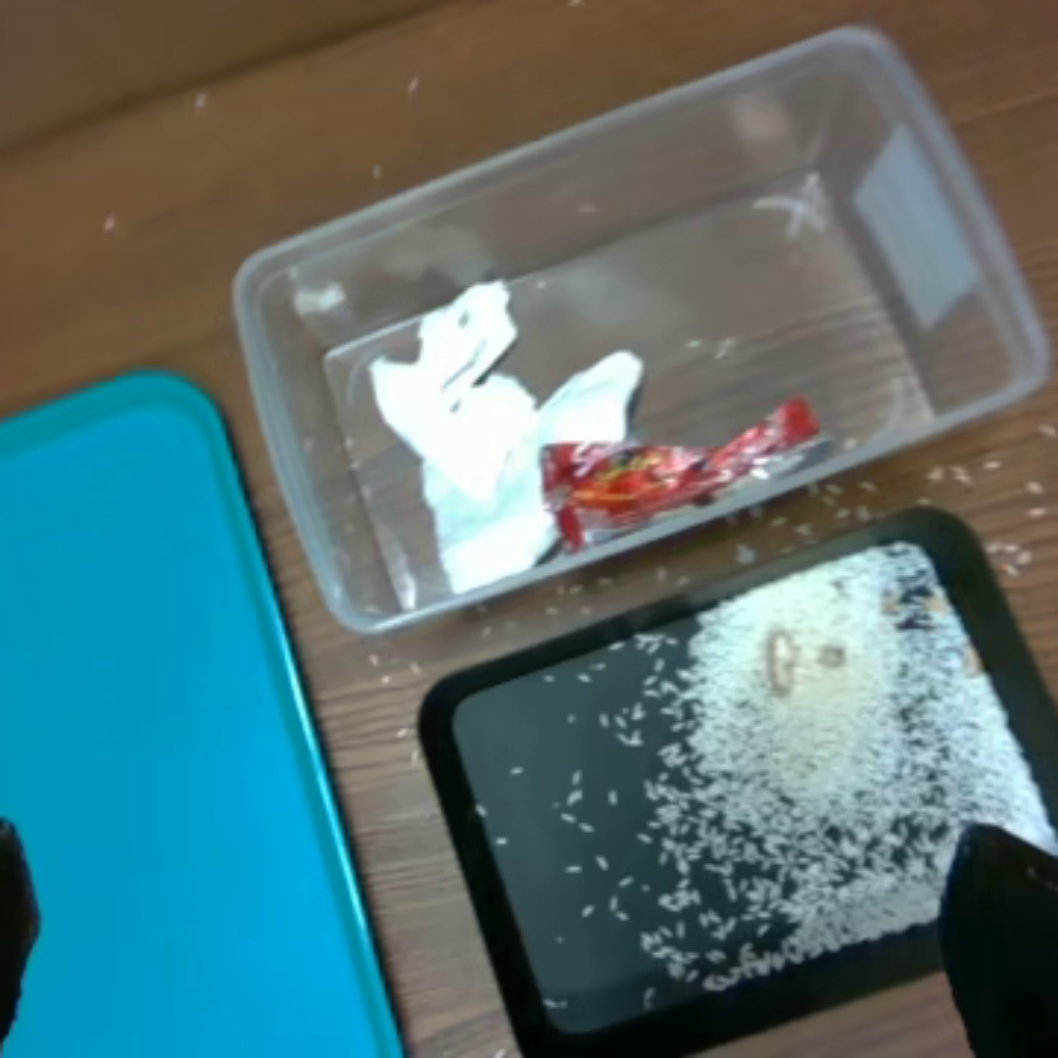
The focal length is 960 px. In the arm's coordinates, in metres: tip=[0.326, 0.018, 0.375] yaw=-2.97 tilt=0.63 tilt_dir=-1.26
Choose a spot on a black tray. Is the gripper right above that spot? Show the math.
Black tray: at (536, 794)
Spot straight below the gripper: (566, 743)
Gap right in the picture ≈ -0.015 m
Gap up in the picture ≈ -0.025 m
Picture right, in the arm's axes = (cos(yaw), sin(yaw)) = (cos(-2.97), sin(-2.97)) = (-0.985, -0.171)
Picture up, in the arm's axes = (-sin(yaw), cos(yaw)) = (0.171, -0.985)
Move = gap right * picture right + gap up * picture up = -0.015 * (-0.985, -0.171) + (-0.025) * (0.171, -0.985) = (0.010, 0.027) m
New position = tip + move = (0.326, 0.018) + (0.010, 0.027) = (0.336, 0.045) m
Length of the move = sqrt(0.010^2 + 0.027^2) = 0.029 m
Lined up (within 0.02 m)? 0.029 >= 0.02, so no
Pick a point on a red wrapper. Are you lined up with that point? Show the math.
Red wrapper: at (683, 465)
Spot straight below the gripper: (566, 743)
Gap right in the picture ≈ 0.059 m
Gap up in the picture ≈ 0.133 m
Picture right, in the arm's axes = (cos(yaw), sin(yaw)) = (cos(-2.97), sin(-2.97)) = (-0.985, -0.171)
Picture up, in the arm's axes = (-sin(yaw), cos(yaw)) = (0.171, -0.985)
Move = gap right * picture right + gap up * picture up = 0.059 * (-0.985, -0.171) + 0.133 * (0.171, -0.985) = (-0.035, -0.141) m
New position = tip + move = (0.326, 0.018) + (-0.035, -0.141) = (0.291, -0.123) m
Length of the move = sqrt((-0.035)^2 + (-0.141)^2) = 0.145 m
Lined up (within 0.02 m)? 0.145 >= 0.02, so no
